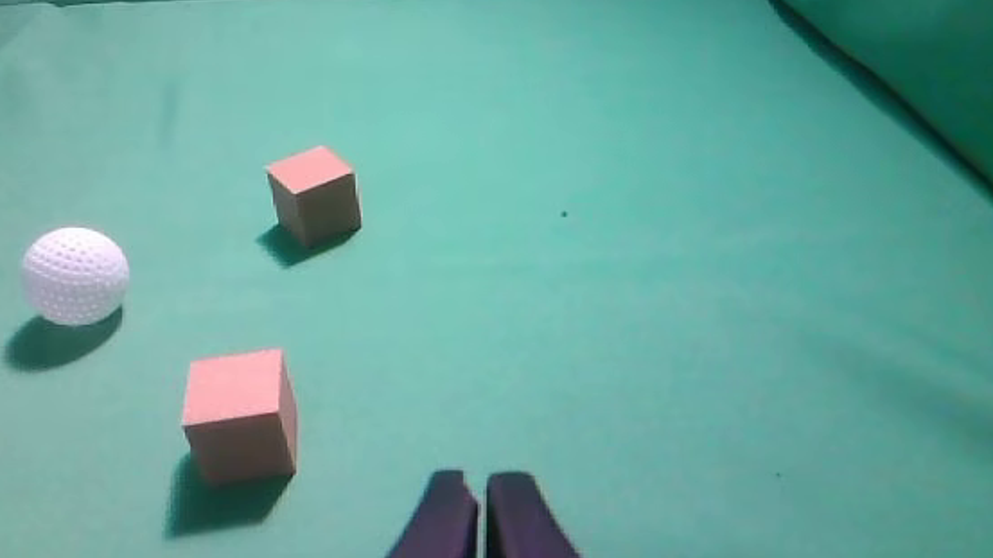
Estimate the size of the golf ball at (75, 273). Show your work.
True span ≈ 3.9 cm
Opposite edges: (75, 228), (75, 325)
Span in the image = 325 - 228 = 97 px
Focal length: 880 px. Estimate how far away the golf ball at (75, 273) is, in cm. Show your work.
Depth = focal length * true span / span in the image = 880 * 3.9 / 97 = 35.4 cm
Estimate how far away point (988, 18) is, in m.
0.416
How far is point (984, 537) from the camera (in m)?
0.261
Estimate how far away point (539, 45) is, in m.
0.583
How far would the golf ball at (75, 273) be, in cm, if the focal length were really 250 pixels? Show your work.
Depth = focal length * true span / span in the image = 250 * 3.9 / 97 = 10.1 cm
